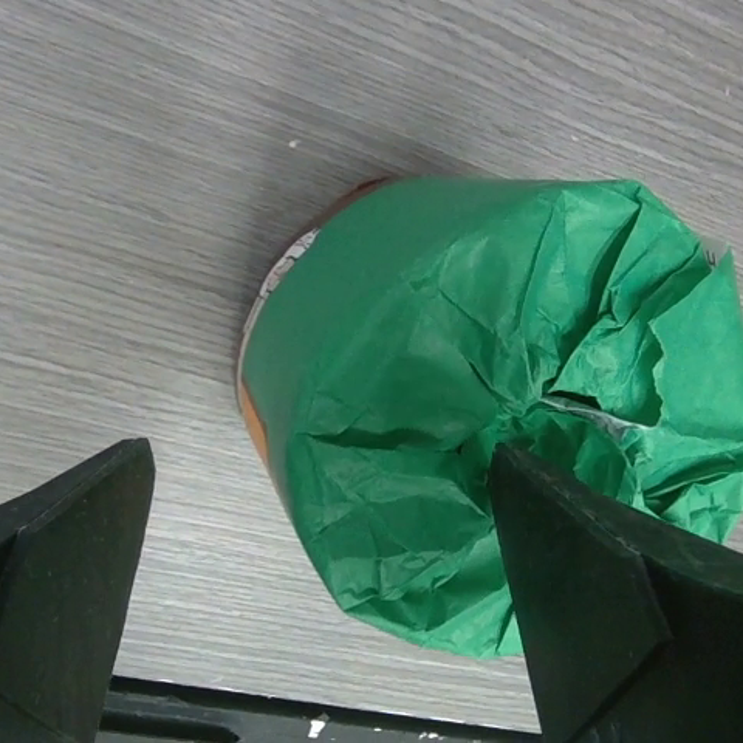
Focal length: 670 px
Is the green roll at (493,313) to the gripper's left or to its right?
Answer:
Right
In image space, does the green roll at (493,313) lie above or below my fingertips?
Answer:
Above
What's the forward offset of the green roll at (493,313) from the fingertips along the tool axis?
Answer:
About 1.5 cm
